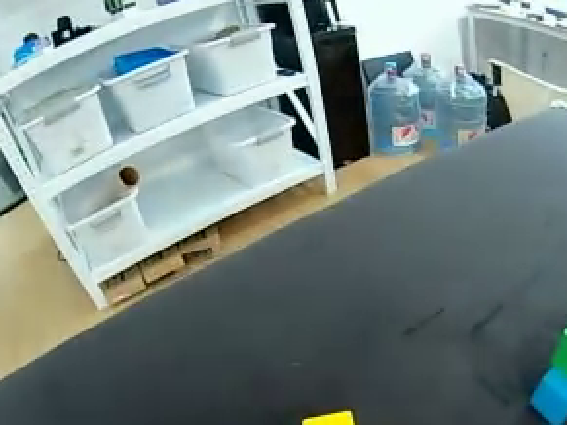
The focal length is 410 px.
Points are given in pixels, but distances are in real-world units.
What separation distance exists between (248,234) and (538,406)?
59.27 inches

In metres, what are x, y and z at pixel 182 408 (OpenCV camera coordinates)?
(-0.073, 0.139, 0.264)

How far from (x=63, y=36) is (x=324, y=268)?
1.38m

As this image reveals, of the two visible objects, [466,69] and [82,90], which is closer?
[82,90]

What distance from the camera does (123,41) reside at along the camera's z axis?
1.52m

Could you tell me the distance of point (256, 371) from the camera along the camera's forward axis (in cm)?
28.3

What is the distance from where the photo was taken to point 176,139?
72.17 inches

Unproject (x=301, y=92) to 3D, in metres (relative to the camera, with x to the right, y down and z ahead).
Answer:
(0.085, -0.544, 1.796)

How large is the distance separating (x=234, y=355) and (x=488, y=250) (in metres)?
0.25

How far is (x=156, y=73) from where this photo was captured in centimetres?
124.8

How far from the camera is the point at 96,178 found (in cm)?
145.7

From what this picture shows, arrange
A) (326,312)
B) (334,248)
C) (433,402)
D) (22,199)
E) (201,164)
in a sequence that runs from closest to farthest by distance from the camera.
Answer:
1. (433,402)
2. (326,312)
3. (334,248)
4. (201,164)
5. (22,199)

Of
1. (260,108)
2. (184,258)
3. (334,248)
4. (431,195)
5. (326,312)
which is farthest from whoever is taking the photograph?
(260,108)

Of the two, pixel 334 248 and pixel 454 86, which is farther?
pixel 454 86

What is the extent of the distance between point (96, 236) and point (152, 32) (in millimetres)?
899

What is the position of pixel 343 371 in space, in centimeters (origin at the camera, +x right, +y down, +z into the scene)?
(4.4, 11.0, 27.2)

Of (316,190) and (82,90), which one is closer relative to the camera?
(82,90)

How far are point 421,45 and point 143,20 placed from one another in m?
1.78

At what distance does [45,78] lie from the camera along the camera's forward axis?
141.8 centimetres

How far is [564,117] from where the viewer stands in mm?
633

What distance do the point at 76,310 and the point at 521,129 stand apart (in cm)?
158.5

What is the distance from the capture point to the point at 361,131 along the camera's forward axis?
1996mm

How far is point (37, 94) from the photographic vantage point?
142.5 centimetres
